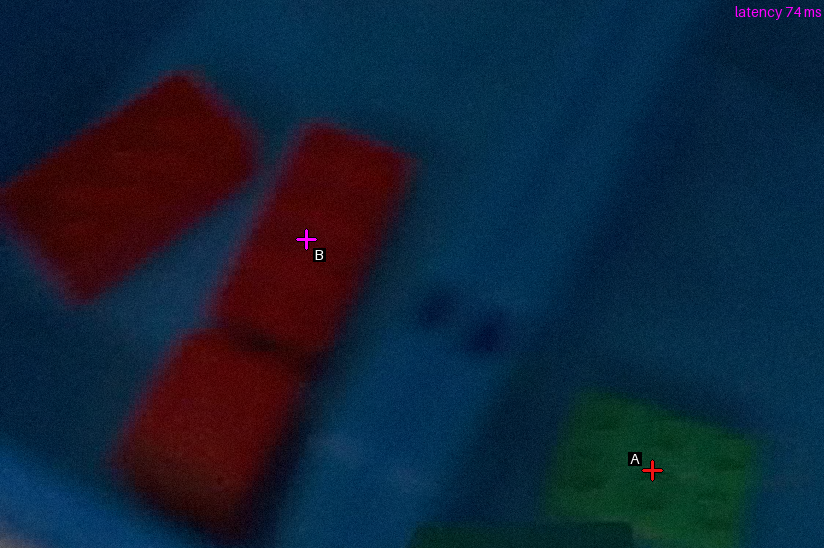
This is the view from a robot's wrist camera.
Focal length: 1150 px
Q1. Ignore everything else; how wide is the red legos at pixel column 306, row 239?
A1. My estimate is 1.3 inches.

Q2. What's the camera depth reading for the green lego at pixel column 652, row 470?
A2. Maybe 11.2 inches.

